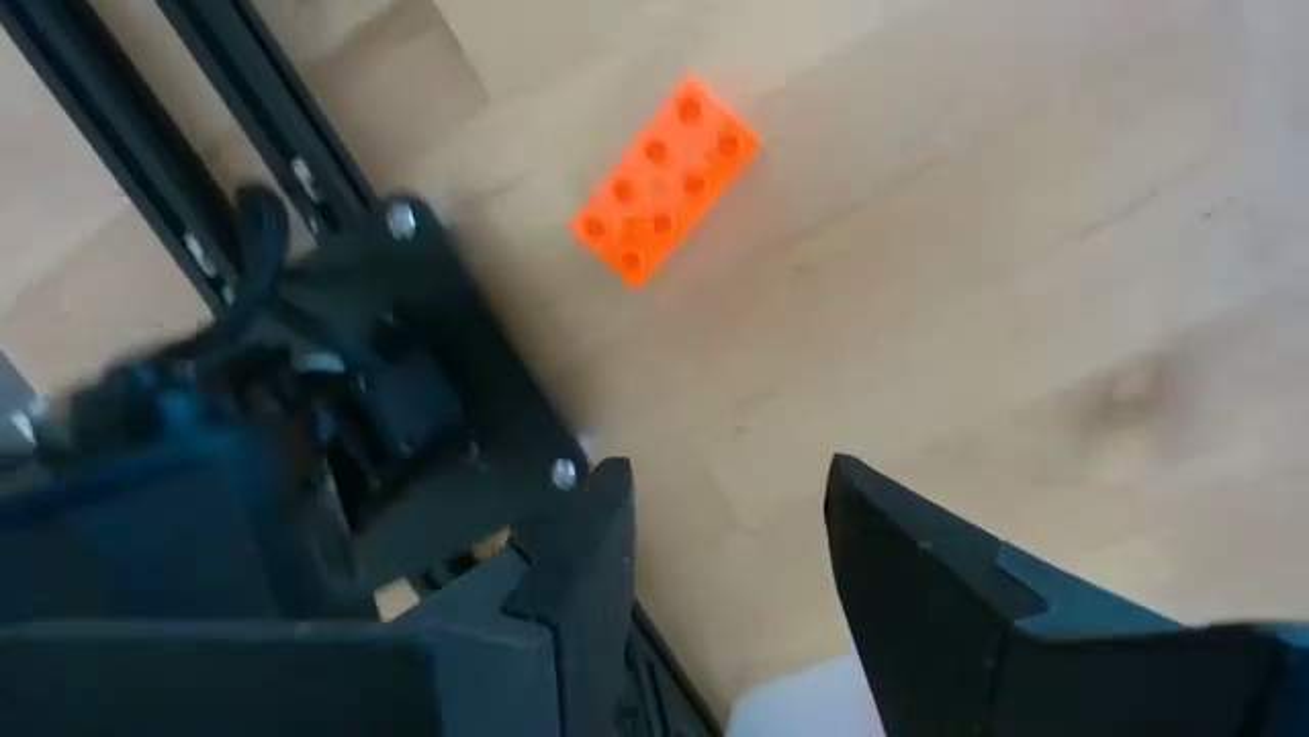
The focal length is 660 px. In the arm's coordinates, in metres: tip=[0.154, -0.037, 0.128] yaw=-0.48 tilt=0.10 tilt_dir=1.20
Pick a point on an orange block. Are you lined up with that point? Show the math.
Orange block: at (692, 150)
Spot straight below the gripper: (692, 332)
Gap right in the picture ≈ -0.001 m
Gap up in the picture ≈ 0.063 m
Picture right, in the arm's axes = (cos(yaw), sin(yaw)) = (cos(-0.48), sin(-0.48)) = (0.887, -0.462)
Picture up, in the arm's axes = (-sin(yaw), cos(yaw)) = (0.462, 0.887)
Move = gap right × picture right + gap up × picture up = -0.001 × (0.887, -0.462) + 0.063 × (0.462, 0.887) = (0.028, 0.056) m
New position = tip + move = (0.154, -0.037) + (0.028, 0.056) = (0.182, 0.019) m
Distance to move = √(0.028² + 0.056²) = 0.063 m
Lined up (within 0.02 m)? 0.063 ≥ 0.02, so no
